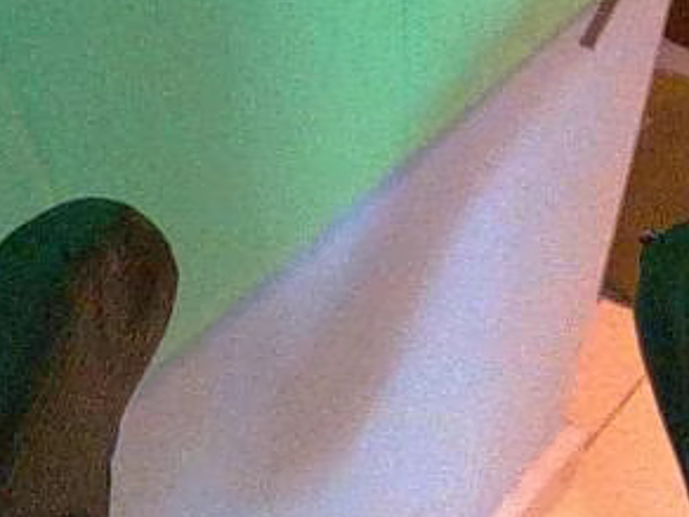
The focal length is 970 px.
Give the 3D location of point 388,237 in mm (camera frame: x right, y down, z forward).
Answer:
(15, -8, 334)

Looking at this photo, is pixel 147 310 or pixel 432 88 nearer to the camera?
pixel 147 310

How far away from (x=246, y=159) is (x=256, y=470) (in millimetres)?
154

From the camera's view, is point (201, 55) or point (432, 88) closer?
point (201, 55)

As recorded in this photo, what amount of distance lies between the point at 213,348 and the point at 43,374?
0.21m

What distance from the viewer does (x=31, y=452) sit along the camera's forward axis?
0.214 feet

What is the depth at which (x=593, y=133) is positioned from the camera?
0.45 meters

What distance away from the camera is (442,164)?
338 millimetres

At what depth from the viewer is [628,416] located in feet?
2.91

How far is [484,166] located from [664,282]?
0.29 metres

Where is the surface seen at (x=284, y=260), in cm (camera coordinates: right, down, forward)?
(-1.8, 0.0, 28.4)

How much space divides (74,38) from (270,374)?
16.7 cm

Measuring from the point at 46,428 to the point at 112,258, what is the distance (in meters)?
0.02

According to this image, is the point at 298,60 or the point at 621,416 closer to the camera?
the point at 298,60

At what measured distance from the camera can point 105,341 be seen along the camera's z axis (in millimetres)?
82

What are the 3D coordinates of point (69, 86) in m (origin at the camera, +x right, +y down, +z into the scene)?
(-0.052, -0.032, 0.178)

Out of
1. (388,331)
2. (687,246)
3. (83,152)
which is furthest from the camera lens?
(388,331)

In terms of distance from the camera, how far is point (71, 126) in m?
0.18

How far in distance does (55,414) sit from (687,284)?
0.05m

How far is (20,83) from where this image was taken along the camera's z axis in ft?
0.55

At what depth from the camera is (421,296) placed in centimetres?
39.0

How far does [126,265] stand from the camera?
89 mm

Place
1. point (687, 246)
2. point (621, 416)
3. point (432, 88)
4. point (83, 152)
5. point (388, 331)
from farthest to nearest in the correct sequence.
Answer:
point (621, 416) → point (388, 331) → point (432, 88) → point (83, 152) → point (687, 246)
